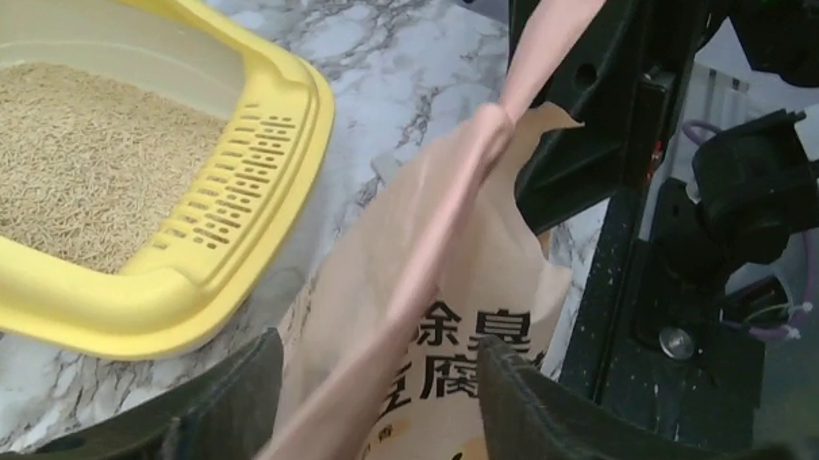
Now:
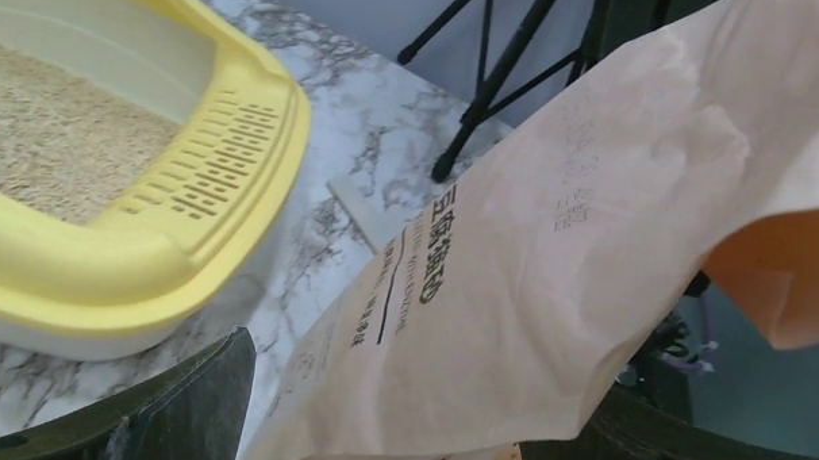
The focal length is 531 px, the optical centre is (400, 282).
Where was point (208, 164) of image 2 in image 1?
[228, 189]
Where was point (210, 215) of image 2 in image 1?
[224, 243]
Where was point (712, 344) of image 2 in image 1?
[807, 305]
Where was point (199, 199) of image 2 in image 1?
[216, 228]
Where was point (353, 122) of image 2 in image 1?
[404, 87]
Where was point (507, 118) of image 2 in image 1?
hidden
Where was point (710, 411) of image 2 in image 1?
[786, 384]
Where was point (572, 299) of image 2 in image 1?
moved
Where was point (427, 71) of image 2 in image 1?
[494, 6]
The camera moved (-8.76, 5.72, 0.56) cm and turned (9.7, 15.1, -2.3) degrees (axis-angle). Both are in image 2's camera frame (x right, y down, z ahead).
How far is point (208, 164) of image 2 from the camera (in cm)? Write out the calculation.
In image 1: (228, 189)
Lens distortion: small
Corrected for the turn = (228, 189) rotated by (-9.7, -15.1, 2.3) degrees = (62, 264)
Shift in x = 62 - 208 = -146 px
Pixels from centre = 62 - 400 = -338 px
Depth = (focal length * move right - pixels from centre * move ahead) / shift = (531 * (-8.76) - (-338) * 0.56) / (-146) = (-4651.56 - (-189.28)) / (-146) = -4462.28 / (-146) = 30.6 cm
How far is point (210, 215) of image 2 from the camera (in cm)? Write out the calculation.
In image 1: (224, 243)
Lens distortion: small
Corrected for the turn = (224, 243) rotated by (-9.7, -15.1, 2.3) degrees = (49, 323)
Shift in x = 49 - 210 = -161 px
Pixels from centre = 49 - 400 = -351 px
Depth = (focal length * move right - pixels from centre * move ahead) / shift = (531 * (-8.76) - (-351) * 0.56) / (-161) = (-4651.56 - (-196.56)) / (-161) = -4455 / (-161) = 27.7 cm
